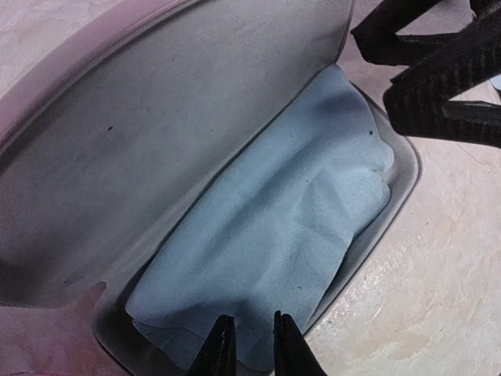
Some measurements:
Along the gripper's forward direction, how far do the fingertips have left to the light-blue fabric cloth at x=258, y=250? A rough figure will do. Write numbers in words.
two centimetres
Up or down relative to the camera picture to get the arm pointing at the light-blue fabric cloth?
up
